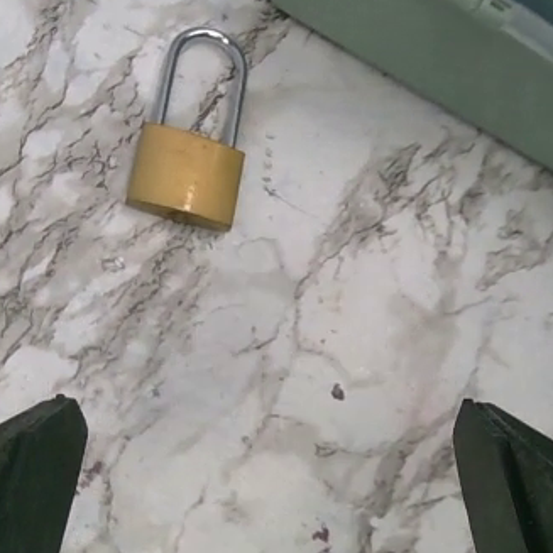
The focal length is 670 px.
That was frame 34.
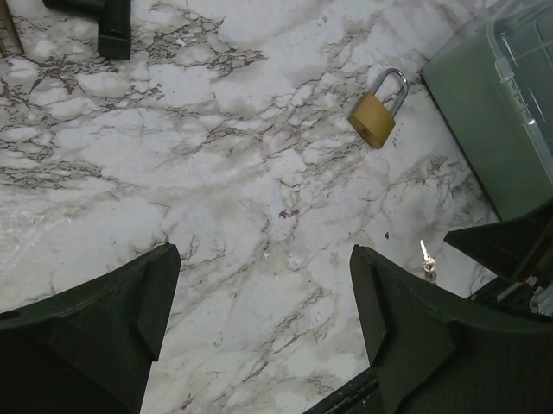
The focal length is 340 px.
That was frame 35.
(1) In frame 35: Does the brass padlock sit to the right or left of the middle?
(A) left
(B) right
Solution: (B) right
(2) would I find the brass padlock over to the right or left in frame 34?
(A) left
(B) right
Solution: (A) left
